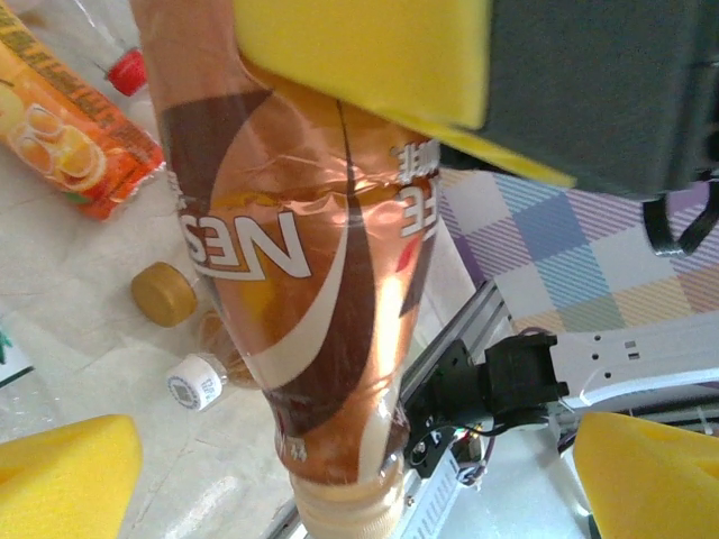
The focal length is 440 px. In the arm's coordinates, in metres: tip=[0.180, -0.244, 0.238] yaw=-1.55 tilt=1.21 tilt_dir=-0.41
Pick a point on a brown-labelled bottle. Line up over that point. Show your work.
Brown-labelled bottle: pixel (305, 281)
Spot straight below the gripper: (310, 446)
Error right in the image ≈ -0.026 m
Error up in the image ≈ 0.024 m
Image right, in the arm's axes = (cos(yaw), sin(yaw)) = (cos(-1.55), sin(-1.55)) = (0.021, -1.000)
Image up, in the arm's axes = (-sin(yaw), cos(yaw)) = (1.000, 0.021)
Move = error right × image right + error up × image up = -0.026 × (0.021, -1.000) + 0.024 × (1.000, 0.021) = (0.023, 0.027) m
Target = tip + move = (0.180, -0.244) + (0.023, 0.027) = (0.203, -0.217) m
Length of the move = √(0.023² + 0.027²) = 0.035 m
Lined up before the move (within 0.02 m)? 0.035 ≥ 0.02, so no
